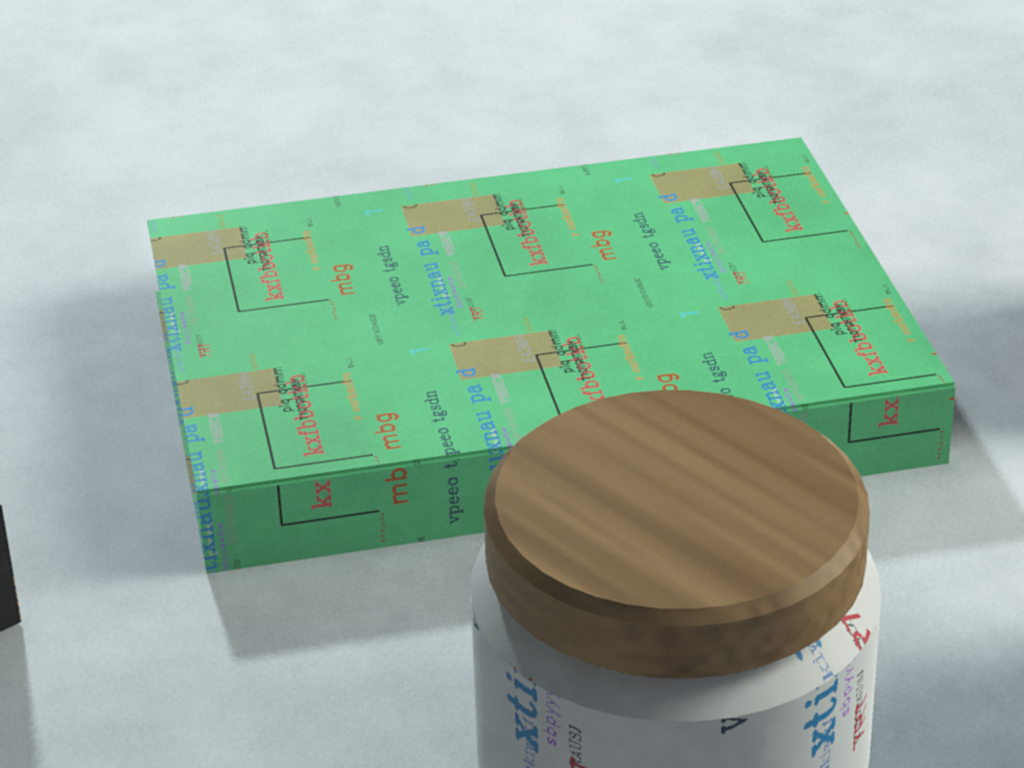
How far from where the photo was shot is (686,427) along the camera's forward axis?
0.461 metres

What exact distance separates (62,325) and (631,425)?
29.0cm

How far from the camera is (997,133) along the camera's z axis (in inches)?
30.97

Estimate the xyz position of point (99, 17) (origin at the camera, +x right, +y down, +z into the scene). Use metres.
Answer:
(-0.138, -0.123, 0.867)

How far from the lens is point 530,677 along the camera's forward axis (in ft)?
1.430

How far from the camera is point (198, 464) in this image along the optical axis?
61.5 centimetres

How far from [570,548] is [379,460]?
18.7cm

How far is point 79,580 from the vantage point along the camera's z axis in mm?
619

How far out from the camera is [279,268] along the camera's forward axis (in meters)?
0.687

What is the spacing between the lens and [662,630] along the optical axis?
419 mm

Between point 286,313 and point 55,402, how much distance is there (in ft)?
0.220

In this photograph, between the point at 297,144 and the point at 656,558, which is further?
the point at 297,144

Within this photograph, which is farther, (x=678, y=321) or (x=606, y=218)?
(x=606, y=218)

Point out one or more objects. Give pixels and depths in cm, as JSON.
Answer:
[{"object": "book", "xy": [512, 325], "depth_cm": 66.2}]

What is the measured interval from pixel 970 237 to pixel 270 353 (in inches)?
8.34

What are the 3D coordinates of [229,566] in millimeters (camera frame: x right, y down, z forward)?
(-68, 44, 620)

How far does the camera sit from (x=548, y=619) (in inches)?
16.89

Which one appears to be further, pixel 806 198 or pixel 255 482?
pixel 806 198
